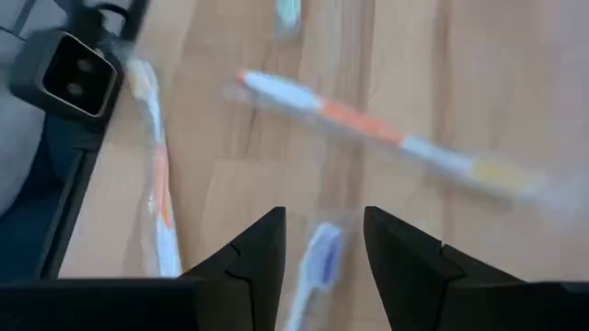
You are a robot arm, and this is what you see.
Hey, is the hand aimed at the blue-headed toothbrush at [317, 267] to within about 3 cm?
no
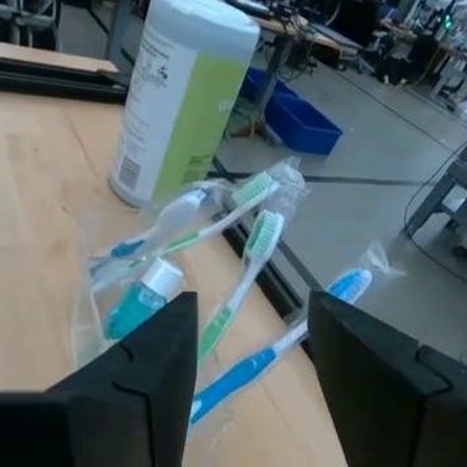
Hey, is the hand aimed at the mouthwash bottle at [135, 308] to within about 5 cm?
no
